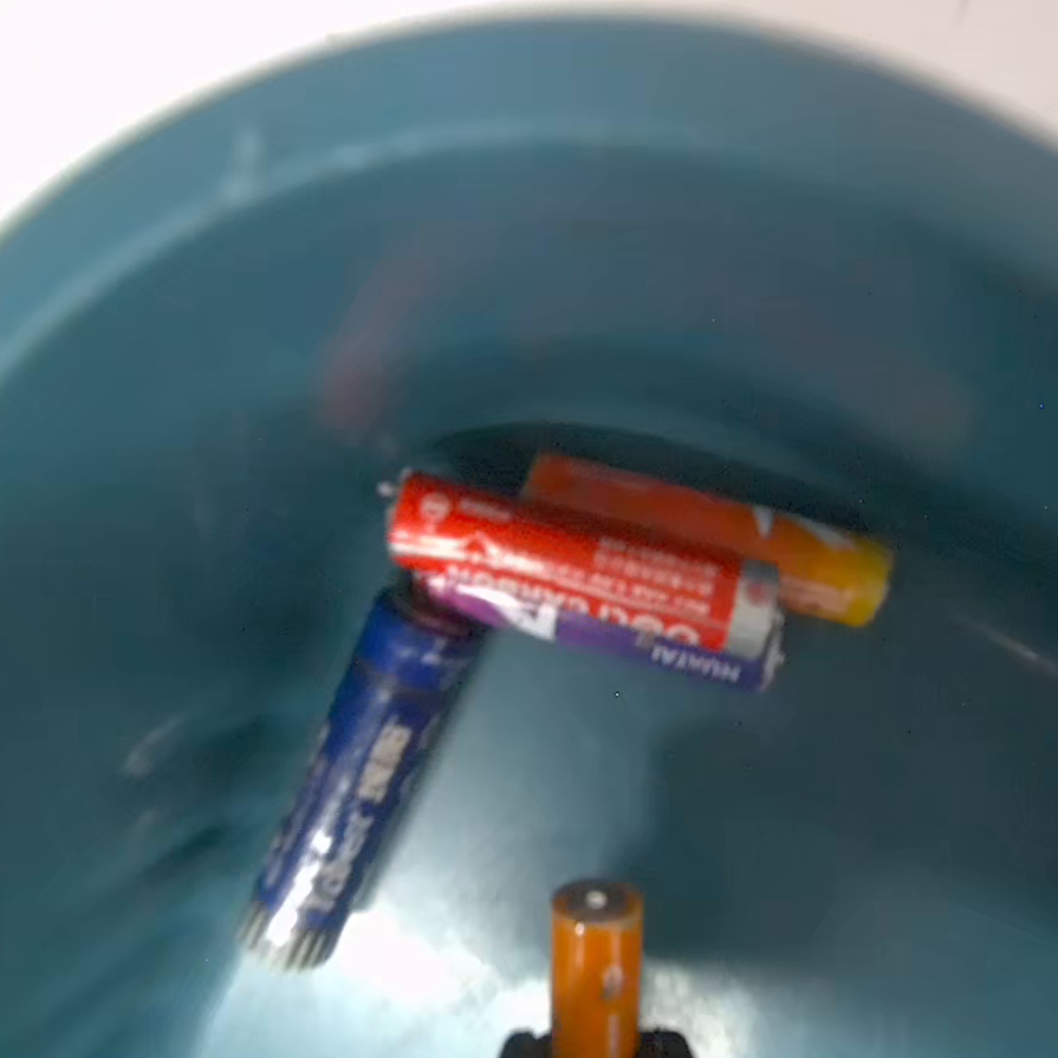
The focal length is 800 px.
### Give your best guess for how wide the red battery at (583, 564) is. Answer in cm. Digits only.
1.0

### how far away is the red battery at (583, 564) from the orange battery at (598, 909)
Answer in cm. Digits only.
3.6

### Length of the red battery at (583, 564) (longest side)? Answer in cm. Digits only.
4.4

